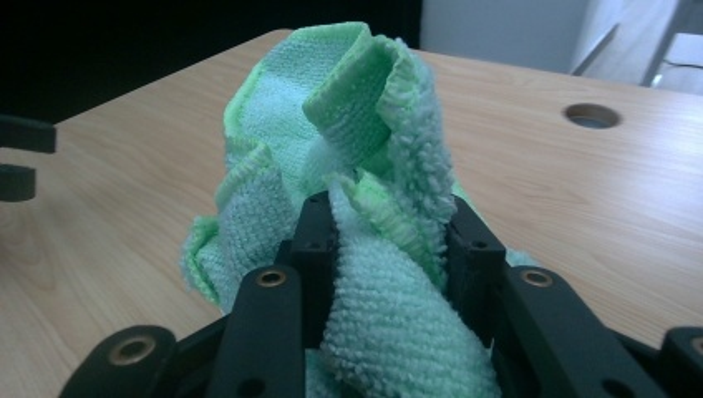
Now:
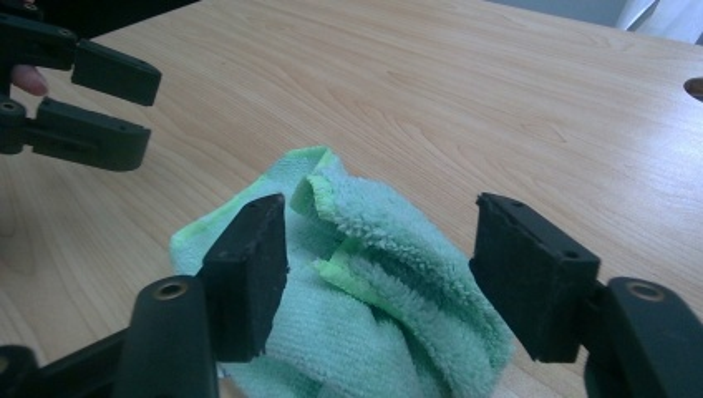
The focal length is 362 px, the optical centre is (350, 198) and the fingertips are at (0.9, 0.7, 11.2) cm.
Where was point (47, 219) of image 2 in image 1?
[60, 247]
